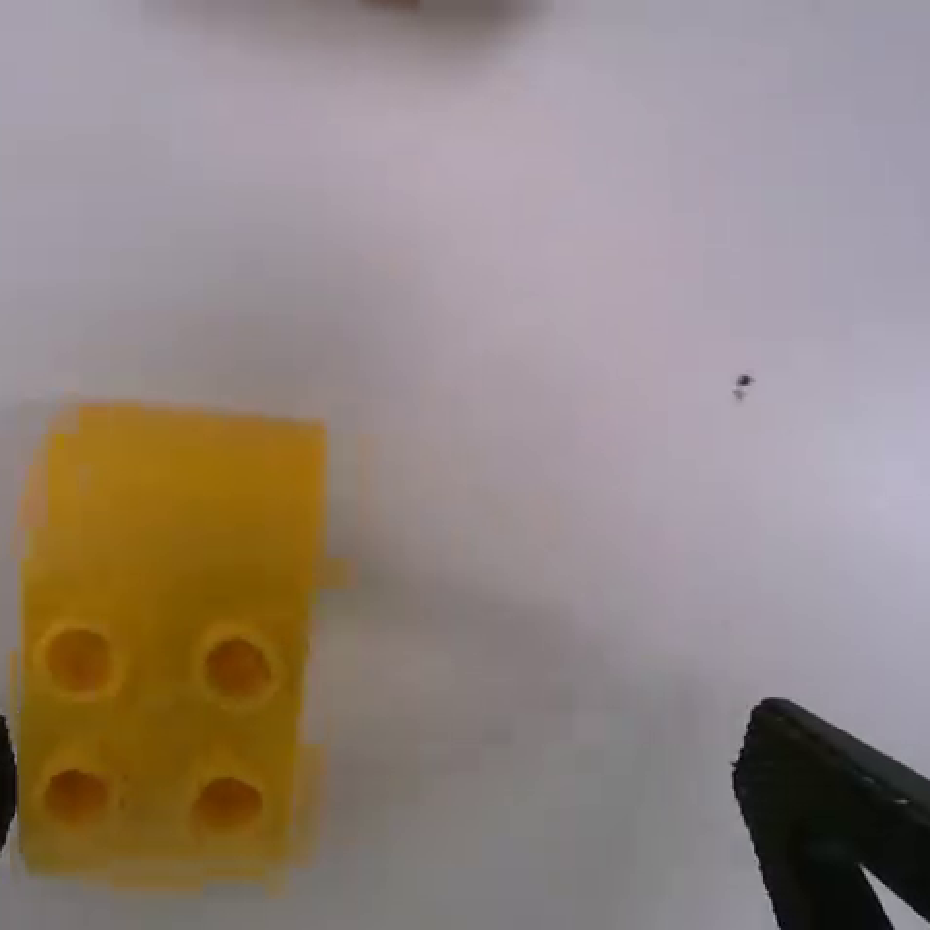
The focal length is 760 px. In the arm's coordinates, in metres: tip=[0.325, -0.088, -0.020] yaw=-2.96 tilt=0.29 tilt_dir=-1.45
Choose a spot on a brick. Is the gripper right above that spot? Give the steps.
Brick: pixel (169, 642)
Spot straight below the gripper: (376, 697)
Error right in the picture ≈ -0.022 m
Error up in the picture ≈ 0.018 m
Picture right, in the arm's axes = (cos(yaw), sin(yaw)) = (cos(-2.96), sin(-2.96)) = (-0.984, -0.181)
Picture up, in the arm's axes = (-sin(yaw), cos(yaw)) = (0.181, -0.984)
Move = error right × picture right + error up × picture up = -0.022 × (-0.984, -0.181) + 0.018 × (0.181, -0.984) = (0.025, -0.014) m
Target = tip + move = (0.325, -0.088) + (0.025, -0.014) = (0.350, -0.102) m
Length of the move = √(0.025² + (-0.014)²) = 0.029 m
Lined up (within 0.02 m)? 0.029 ≥ 0.02, so no
